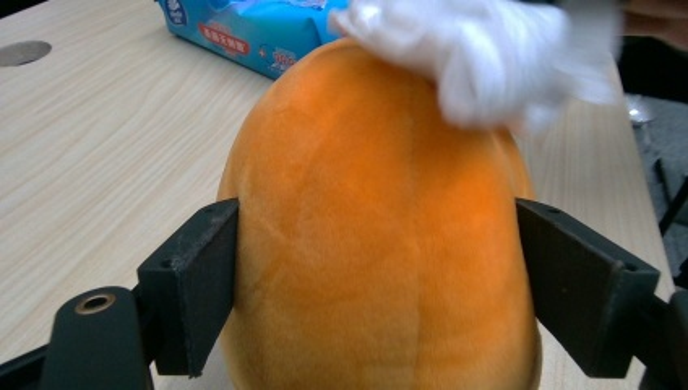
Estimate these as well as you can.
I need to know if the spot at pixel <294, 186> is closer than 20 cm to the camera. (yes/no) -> yes
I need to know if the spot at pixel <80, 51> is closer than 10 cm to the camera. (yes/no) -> no
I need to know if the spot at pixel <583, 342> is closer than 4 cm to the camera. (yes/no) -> no
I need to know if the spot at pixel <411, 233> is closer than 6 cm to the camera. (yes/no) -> no
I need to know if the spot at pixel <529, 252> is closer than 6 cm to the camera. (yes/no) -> no
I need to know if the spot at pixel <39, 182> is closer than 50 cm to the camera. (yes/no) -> yes
